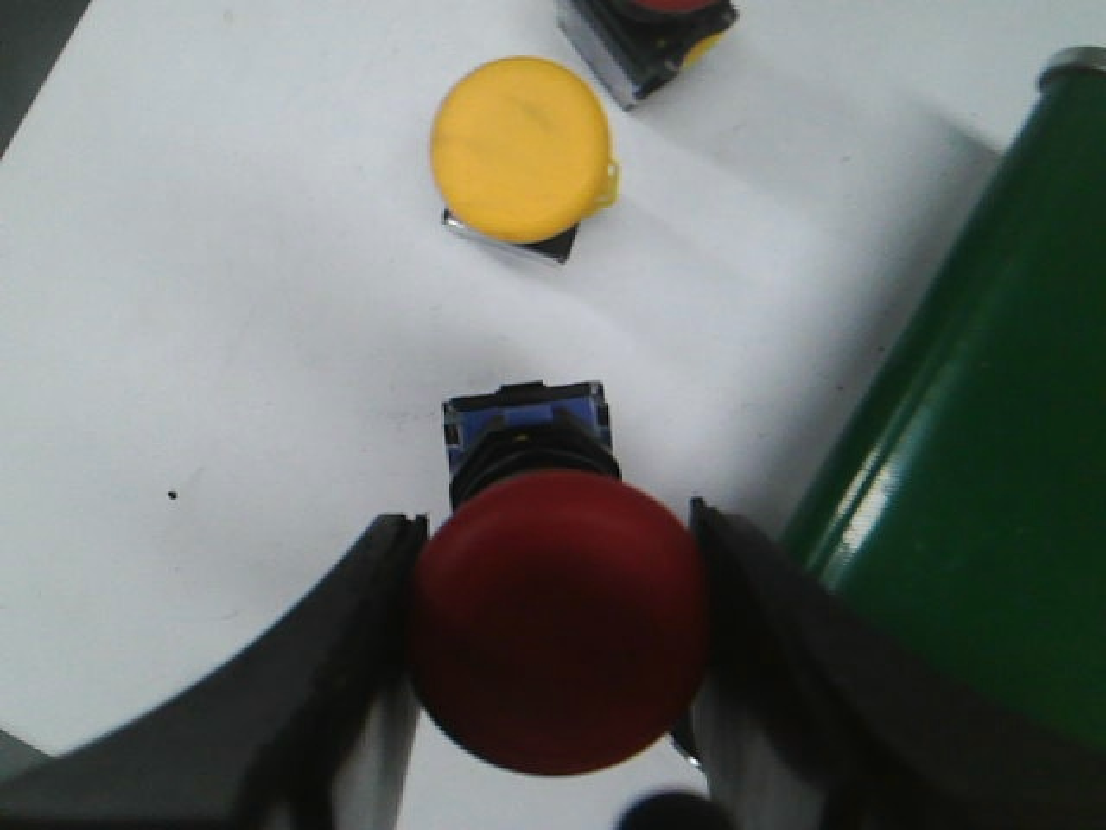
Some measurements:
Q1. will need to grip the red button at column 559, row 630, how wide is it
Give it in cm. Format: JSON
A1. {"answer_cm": 3.6}

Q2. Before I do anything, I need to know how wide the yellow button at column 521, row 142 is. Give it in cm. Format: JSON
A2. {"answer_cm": 3.8}

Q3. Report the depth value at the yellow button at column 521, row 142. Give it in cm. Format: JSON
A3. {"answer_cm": 17.7}

